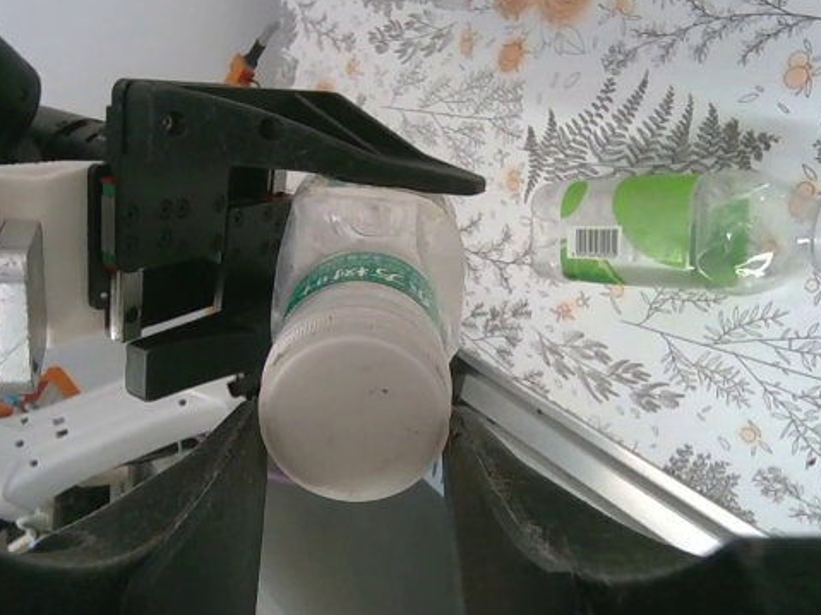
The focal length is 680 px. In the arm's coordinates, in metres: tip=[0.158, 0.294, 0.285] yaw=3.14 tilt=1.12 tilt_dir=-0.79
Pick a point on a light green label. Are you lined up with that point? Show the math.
Light green label: at (683, 230)
Where the gripper would land if lowered vertically: (358, 416)
Error right in the image: about -0.056 m (as if seen from straight overhead; perspective puts the point's pixel right of the landing spot)
Error up in the image: about 0.036 m
Image right, in the arm's axes = (cos(yaw), sin(yaw)) = (cos(3.14), sin(3.14)) = (-1.000, 0.002)
Image up, in the arm's axes = (-sin(yaw), cos(yaw)) = (-0.002, -1.000)
Move = error right * image right + error up * image up = -0.056 * (-1.000, 0.002) + 0.036 * (-0.002, -1.000) = (0.056, -0.036) m
Goal = tip + move = (0.158, 0.294) + (0.056, -0.036) = (0.214, 0.258) m
Length of the move = sqrt(0.056^2 + (-0.036)^2) = 0.067 m
Lined up (within 0.02 m)? 0.067 >= 0.02, so no
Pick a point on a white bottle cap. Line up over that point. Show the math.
White bottle cap: at (350, 418)
Where the gripper would land if lowered vertically: (358, 416)
Error right in the image: about 0.010 m
Error up in the image: about 0.004 m
Image right, in the arm's axes = (cos(yaw), sin(yaw)) = (cos(3.14), sin(3.14)) = (-1.000, 0.002)
Image up, in the arm's axes = (-sin(yaw), cos(yaw)) = (-0.002, -1.000)
Move = error right * image right + error up * image up = 0.010 * (-1.000, 0.002) + 0.004 * (-0.002, -1.000) = (-0.010, -0.004) m
Goal = tip + move = (0.158, 0.294) + (-0.010, -0.004) = (0.148, 0.290) m
Length of the move = sqrt((-0.010)^2 + (-0.004)^2) = 0.011 m
Lined up to begin with (within 0.02 m)? 0.011 < 0.02, so yes
